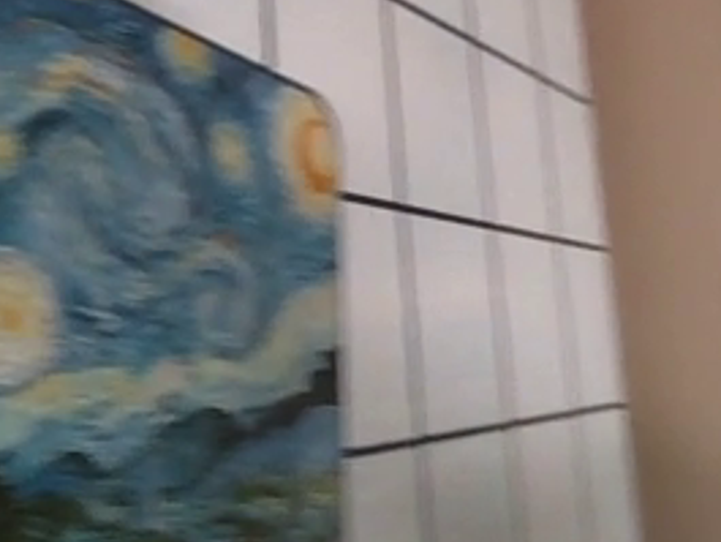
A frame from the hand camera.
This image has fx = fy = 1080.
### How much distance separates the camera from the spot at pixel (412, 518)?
45.8 cm or so.

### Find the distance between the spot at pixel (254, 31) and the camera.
Depth: 39.0 cm.

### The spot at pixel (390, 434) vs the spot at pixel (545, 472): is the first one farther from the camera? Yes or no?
No.

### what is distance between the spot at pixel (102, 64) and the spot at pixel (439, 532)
I get 32.3 cm.

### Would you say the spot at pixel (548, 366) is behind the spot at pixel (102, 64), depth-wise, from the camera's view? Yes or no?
Yes.

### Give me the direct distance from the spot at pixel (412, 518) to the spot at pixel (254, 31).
The distance is about 20.9 cm.

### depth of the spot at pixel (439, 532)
Roughly 47.9 cm.

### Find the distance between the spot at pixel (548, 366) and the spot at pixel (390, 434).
It comes to 19.0 cm.

